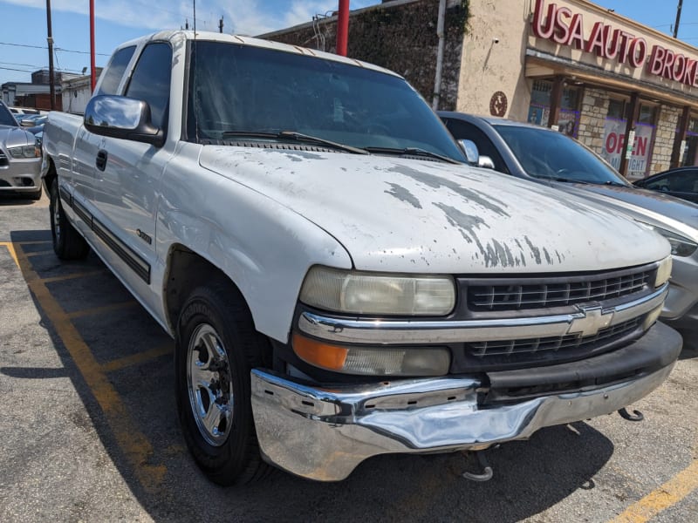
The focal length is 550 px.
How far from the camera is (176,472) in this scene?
7.77 ft

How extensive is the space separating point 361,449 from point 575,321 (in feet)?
2.86

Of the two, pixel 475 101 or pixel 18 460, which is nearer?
pixel 18 460

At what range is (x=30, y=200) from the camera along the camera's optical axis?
369 inches

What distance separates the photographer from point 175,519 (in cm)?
207

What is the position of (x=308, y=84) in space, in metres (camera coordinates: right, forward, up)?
(-0.22, 2.97, 0.95)

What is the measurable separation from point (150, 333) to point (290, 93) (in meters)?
2.05

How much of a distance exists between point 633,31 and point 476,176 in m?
16.9

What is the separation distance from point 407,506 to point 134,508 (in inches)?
42.0

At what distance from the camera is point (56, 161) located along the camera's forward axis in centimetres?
511

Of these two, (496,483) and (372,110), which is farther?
(372,110)

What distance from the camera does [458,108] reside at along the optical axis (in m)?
12.9

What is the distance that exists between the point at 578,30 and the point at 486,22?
3230 mm

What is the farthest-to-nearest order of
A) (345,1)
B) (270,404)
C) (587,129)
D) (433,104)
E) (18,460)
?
(587,129)
(433,104)
(345,1)
(18,460)
(270,404)

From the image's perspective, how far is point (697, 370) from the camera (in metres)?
4.00

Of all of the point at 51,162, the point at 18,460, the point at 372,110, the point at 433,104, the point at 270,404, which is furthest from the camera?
the point at 433,104

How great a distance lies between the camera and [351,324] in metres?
1.64

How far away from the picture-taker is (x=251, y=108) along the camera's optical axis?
2.70 m

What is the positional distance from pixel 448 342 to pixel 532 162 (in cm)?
393

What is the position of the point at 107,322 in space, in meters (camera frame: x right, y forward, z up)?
(-1.78, 4.07, -0.45)

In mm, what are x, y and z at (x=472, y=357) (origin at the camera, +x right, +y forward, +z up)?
(403, 1802, -315)

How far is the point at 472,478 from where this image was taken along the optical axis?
1851 millimetres

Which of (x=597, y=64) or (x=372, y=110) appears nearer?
(x=372, y=110)
